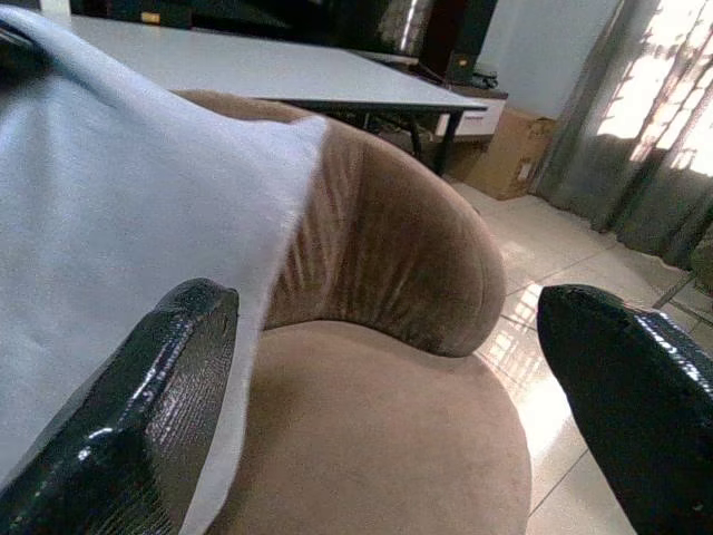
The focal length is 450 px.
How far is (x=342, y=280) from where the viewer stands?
81.5 centimetres

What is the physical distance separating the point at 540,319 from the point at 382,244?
68.5cm

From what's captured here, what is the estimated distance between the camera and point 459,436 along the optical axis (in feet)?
2.113

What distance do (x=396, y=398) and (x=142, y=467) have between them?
64.7 centimetres

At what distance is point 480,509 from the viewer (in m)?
0.564

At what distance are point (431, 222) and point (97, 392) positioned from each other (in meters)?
0.727

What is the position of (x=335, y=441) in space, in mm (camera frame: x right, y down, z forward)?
(-28, 228, 587)

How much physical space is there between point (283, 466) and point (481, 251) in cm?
45.5

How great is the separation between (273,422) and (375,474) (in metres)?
0.148

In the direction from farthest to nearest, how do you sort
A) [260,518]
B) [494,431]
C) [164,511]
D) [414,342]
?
[414,342] → [494,431] → [260,518] → [164,511]

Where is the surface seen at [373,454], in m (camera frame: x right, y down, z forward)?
(0.021, 0.241, 0.581)

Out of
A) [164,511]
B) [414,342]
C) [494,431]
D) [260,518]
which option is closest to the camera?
[164,511]

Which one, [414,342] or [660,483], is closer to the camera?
[660,483]

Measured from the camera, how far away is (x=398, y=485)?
1.814 ft

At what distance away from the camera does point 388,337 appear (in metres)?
0.833

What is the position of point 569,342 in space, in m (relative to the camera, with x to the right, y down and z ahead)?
(0.043, 0.016, 0.093)

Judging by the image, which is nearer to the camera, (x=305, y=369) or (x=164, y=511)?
(x=164, y=511)

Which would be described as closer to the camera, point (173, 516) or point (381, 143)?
point (173, 516)

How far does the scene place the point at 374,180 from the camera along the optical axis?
2.539ft

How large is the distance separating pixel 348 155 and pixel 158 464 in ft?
2.401

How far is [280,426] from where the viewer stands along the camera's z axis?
596 mm

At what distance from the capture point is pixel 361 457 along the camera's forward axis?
1.880 ft

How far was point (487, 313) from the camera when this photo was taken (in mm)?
780
